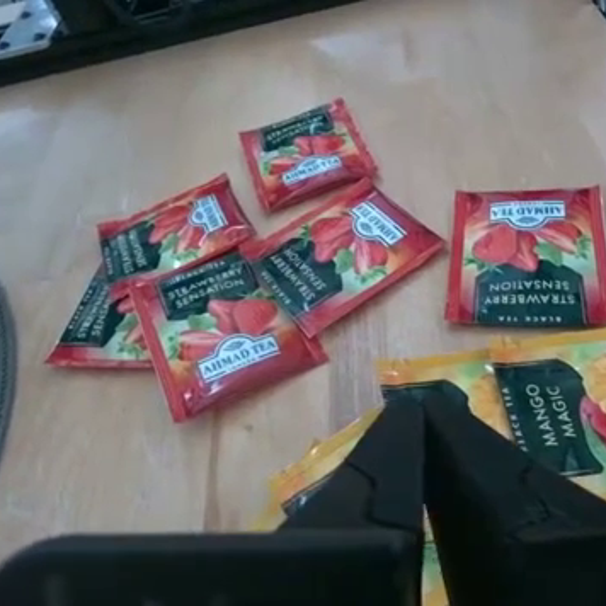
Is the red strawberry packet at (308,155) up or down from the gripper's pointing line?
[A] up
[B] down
[A]
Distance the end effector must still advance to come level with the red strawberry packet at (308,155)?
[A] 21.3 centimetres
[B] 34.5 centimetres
[A]
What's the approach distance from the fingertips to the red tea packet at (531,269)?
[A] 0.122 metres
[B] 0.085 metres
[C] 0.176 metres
[A]
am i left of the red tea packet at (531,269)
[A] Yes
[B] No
[A]
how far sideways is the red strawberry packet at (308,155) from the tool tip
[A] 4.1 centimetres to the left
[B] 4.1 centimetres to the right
[A]
